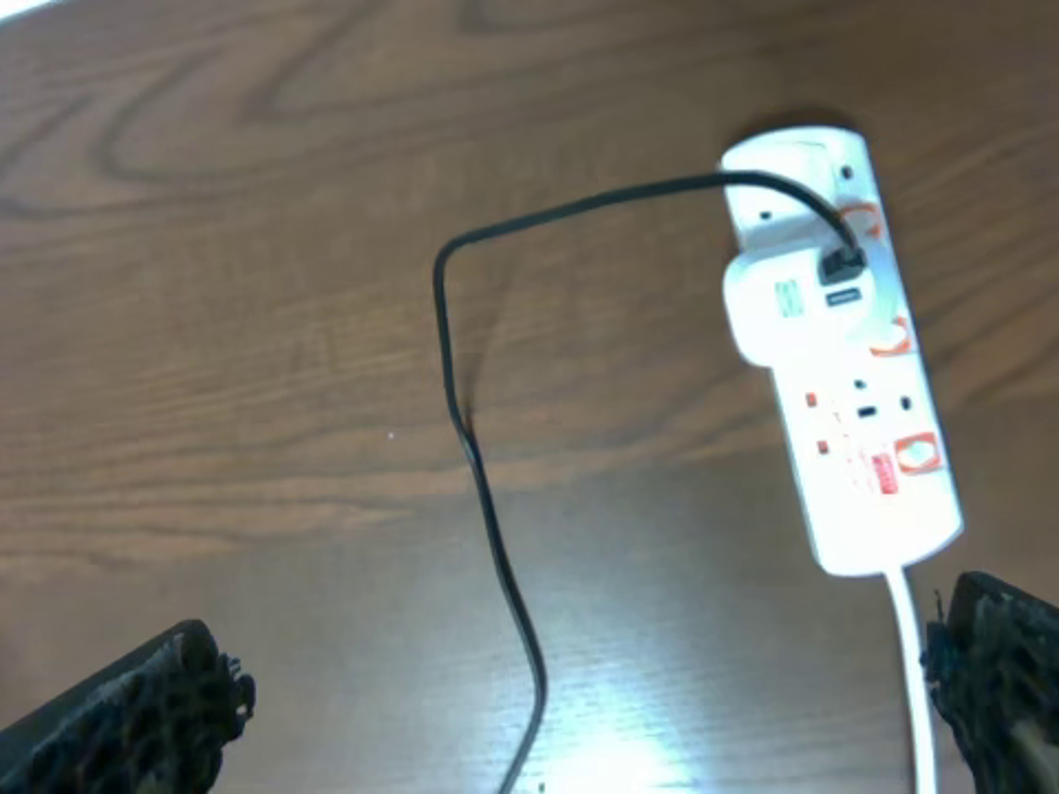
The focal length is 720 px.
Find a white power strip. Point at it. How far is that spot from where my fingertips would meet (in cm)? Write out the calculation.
Where the fingertips would meet: at (554, 656), depth ≈ 9.5 cm
White power strip: at (824, 329), depth ≈ 29.6 cm
Forward = object depth − fingertip depth = 29.6 − 9.5 = 20.1 cm
Right of the fingertips ≈ 11.1 cm
Down from the fingertips ≈ -6.1 cm
Total distance = √(forward² + right² + down²) = √(20.1² + 11.1² + (-6.1)²) = 23.8 cm
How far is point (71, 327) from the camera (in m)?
0.426
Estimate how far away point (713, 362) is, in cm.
35.9
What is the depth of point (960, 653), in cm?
8.2
